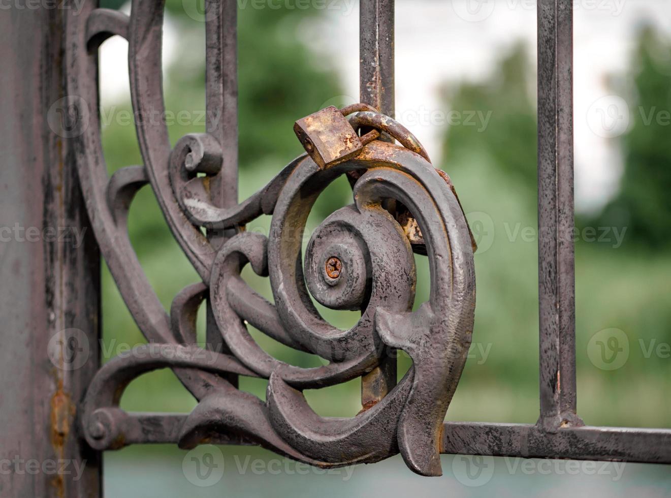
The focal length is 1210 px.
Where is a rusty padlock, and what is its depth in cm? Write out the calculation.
Position in the image: (328, 137)
Opposite edges: (298, 120), (357, 154)
Apparent size = √((357 − 298)² + (154 − 120)²) = 68 px
True size ≈ 4.2 cm
Depth = focal length × true size / apparent size = 1210 × 4.2 / 68 = 74.7 cm
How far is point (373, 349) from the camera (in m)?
0.74
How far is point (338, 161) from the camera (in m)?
0.75
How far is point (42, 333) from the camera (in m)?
0.84
